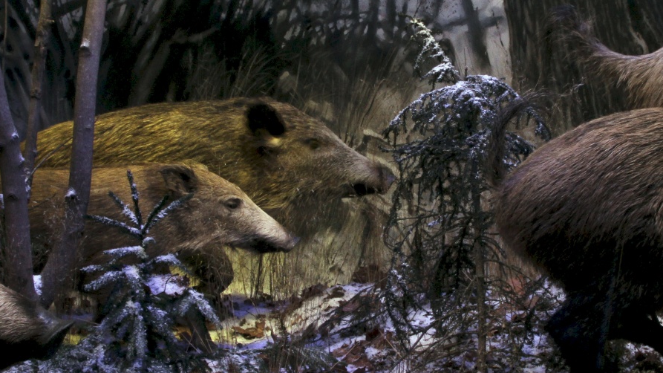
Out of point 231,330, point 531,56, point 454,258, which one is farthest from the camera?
point 531,56

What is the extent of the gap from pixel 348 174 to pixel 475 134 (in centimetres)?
153

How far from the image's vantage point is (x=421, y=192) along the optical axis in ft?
10.3

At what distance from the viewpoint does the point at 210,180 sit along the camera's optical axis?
3990mm

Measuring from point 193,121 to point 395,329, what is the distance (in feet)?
5.84

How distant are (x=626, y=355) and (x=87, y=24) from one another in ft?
7.79

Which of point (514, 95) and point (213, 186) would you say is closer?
point (514, 95)

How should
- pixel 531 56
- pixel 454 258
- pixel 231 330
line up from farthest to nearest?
1. pixel 531 56
2. pixel 231 330
3. pixel 454 258

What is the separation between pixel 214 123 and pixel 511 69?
163 centimetres

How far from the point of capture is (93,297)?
3.46 metres

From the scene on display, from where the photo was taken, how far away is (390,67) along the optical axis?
15.4ft

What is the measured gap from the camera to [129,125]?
4.34 metres

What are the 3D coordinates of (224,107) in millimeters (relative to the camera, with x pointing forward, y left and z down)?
(4473, 550, -422)

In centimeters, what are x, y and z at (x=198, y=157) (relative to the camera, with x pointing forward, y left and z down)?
(434, 66, -15)

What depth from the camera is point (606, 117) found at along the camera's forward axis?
284 cm

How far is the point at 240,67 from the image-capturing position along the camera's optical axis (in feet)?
16.1

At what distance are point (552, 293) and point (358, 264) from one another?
4.28 ft

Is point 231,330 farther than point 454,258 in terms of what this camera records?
Yes

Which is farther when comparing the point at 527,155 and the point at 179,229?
the point at 179,229

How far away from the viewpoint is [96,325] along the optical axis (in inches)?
124

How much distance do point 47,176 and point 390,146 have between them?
62.6 inches

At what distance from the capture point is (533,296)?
10.9 ft

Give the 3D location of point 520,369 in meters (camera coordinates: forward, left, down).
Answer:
(3.07, -0.73, 0.71)
